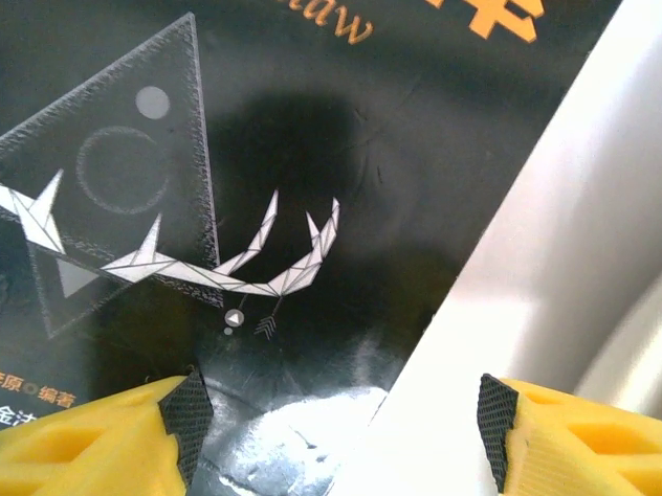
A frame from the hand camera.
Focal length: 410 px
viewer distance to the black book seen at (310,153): 8.8 cm
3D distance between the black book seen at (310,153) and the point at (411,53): 3.0 cm
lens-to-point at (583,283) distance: 11.4 cm
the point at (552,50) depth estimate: 9.5 cm
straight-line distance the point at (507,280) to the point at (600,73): 5.6 cm
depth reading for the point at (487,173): 9.5 cm
